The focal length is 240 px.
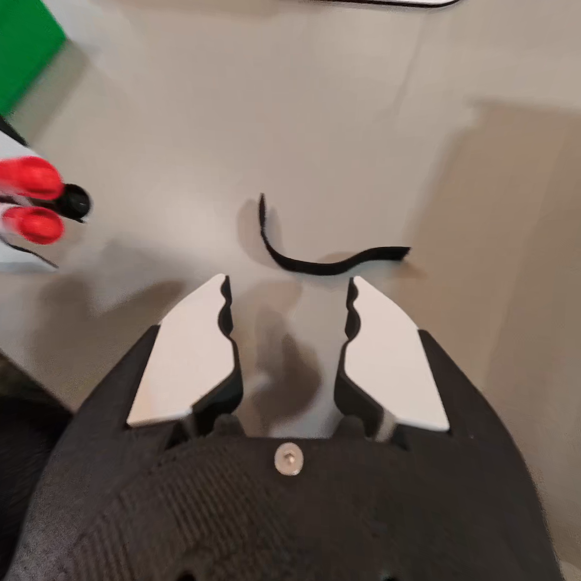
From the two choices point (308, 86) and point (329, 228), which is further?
point (308, 86)

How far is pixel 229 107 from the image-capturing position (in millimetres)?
250

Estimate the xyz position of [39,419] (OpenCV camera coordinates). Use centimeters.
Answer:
(-22.0, 11.3, 21.4)

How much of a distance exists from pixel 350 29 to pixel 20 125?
16.09 inches

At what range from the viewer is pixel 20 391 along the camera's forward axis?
0.899ft

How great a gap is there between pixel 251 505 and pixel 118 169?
315 mm

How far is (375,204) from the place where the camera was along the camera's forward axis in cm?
19.1

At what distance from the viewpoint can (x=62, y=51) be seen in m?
0.337

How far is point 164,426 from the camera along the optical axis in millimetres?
60

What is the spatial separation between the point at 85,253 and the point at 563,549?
1.246 ft

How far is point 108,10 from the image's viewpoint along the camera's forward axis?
0.348m

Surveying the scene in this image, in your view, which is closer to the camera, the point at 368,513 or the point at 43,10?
the point at 368,513

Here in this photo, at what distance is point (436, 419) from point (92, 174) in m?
0.350

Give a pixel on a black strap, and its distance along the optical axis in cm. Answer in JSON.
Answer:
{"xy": [314, 267], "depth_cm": 17.7}

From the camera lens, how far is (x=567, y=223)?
162mm

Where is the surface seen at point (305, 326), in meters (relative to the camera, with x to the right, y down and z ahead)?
(0.011, 0.026, 0.174)

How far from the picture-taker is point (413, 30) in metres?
0.235

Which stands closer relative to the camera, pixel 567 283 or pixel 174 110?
pixel 567 283
